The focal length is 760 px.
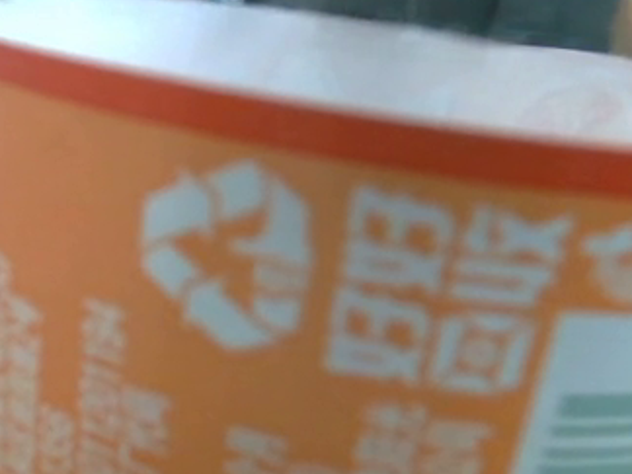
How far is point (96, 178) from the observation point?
4.9 cm

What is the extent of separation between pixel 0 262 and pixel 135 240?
12mm

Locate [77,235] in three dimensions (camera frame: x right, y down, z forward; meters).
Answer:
(-0.016, 0.000, 0.049)

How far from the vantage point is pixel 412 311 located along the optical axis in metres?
0.048

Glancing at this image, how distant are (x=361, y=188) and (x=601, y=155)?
0.015 m

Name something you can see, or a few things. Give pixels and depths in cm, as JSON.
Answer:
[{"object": "orange label", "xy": [311, 459], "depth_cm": 4.8}]

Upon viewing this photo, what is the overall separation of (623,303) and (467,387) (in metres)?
0.011

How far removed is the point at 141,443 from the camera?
4.9 centimetres

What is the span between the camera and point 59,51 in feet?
0.163

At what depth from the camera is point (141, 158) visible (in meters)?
0.048

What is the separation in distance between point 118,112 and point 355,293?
0.062 ft

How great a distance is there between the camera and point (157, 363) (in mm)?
49

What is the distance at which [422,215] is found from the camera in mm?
47

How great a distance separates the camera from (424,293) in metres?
0.048

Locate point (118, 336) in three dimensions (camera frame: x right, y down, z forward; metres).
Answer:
(-0.013, 0.007, 0.049)
